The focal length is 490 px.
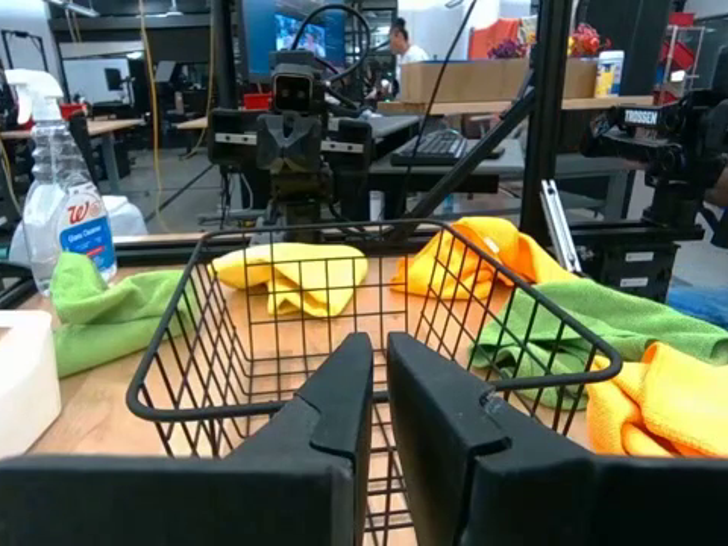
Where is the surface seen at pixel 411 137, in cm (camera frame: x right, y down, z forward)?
(14.7, -42.8, 156.6)

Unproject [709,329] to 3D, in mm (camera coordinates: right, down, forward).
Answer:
(286, 48, 424)

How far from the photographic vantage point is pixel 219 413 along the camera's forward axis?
0.20 m

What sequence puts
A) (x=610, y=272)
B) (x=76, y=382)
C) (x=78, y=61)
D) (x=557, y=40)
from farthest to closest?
1. (x=78, y=61)
2. (x=610, y=272)
3. (x=557, y=40)
4. (x=76, y=382)

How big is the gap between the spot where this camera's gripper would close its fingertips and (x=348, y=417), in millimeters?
42

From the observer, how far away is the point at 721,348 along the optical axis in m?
0.41

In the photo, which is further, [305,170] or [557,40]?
[557,40]

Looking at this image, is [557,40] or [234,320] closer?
[234,320]

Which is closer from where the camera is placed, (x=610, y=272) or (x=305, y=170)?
(x=305, y=170)

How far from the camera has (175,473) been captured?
0.03 metres

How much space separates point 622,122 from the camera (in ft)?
3.07

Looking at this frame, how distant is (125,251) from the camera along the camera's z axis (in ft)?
2.46

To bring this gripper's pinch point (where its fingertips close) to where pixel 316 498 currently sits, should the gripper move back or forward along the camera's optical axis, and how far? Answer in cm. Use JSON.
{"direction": "back", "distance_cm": 7.5}

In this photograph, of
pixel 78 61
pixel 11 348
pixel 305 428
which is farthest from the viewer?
pixel 78 61

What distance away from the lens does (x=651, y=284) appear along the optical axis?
82.8cm

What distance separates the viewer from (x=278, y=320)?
52.2 centimetres

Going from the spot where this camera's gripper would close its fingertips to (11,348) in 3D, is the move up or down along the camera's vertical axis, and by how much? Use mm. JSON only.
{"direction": "down", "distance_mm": 43}

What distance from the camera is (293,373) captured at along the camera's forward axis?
1.489ft

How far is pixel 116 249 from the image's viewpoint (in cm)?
76.3

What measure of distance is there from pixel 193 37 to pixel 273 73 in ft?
16.36

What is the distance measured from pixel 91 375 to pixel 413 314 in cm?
34.2

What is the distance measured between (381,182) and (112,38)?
484.8 cm

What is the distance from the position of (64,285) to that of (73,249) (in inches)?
6.42

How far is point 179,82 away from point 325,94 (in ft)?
16.53

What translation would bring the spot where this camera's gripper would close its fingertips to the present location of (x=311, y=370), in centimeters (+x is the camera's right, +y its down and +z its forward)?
(-5.3, 7.2, 34.9)

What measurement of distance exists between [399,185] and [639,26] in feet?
7.93

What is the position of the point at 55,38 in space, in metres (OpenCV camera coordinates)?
(-2.997, -2.276, 4.560)
